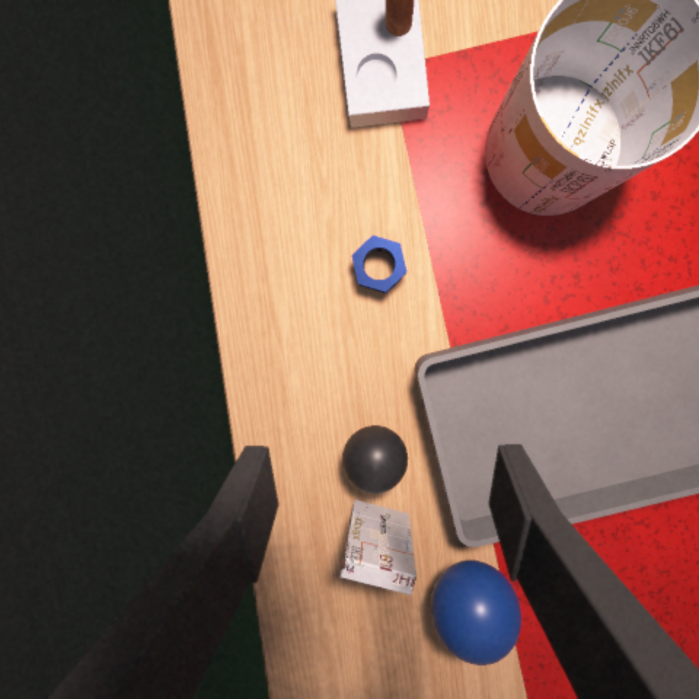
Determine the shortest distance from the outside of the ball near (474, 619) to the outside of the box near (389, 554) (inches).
About 1.2 inches.
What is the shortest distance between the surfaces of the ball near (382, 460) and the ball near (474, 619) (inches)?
About 2.6 inches.
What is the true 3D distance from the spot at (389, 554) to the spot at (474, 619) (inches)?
About 2.5 inches.
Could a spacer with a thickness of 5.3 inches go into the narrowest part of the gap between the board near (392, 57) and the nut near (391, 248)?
No.
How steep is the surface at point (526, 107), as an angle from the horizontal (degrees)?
About 90°.
